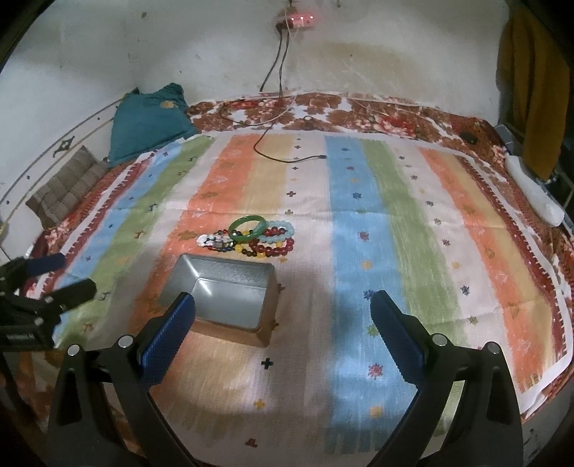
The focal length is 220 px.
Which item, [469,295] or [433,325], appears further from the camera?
[469,295]

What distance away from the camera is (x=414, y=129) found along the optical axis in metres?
0.721

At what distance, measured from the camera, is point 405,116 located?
0.755 metres

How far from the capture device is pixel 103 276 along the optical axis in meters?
0.335

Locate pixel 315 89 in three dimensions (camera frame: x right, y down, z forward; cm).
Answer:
(13.6, -69.5, 88.3)

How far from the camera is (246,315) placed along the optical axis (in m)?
0.291

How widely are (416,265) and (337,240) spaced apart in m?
0.152

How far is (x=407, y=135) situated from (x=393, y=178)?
0.373 metres

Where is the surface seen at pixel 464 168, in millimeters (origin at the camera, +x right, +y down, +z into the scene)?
(637, -240, 572)

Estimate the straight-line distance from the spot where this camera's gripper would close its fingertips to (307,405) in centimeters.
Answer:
17.9

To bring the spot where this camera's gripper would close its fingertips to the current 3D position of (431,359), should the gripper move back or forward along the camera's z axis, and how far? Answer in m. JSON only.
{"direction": "back", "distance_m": 0.073}

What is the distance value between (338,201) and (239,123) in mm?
602

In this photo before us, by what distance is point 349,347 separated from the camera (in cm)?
25.2

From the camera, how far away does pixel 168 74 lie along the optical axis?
84.7 cm

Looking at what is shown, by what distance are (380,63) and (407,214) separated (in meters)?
0.826

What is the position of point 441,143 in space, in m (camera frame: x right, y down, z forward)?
(0.635, -0.377, 0.680)

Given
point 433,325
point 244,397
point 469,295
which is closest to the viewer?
point 244,397

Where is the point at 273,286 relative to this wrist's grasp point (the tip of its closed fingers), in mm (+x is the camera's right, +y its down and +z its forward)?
(-18, 27, 144)

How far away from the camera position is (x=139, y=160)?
26.29 inches

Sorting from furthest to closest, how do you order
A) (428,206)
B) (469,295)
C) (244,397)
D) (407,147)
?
(407,147) > (428,206) > (469,295) > (244,397)

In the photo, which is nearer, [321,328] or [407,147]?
[321,328]

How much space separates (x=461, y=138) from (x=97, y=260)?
1345 millimetres

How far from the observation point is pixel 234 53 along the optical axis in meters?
0.778

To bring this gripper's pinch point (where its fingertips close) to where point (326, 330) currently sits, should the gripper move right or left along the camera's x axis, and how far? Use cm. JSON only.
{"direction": "right", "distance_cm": 5.2}

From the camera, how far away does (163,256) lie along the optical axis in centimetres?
36.7

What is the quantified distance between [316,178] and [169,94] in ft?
3.322
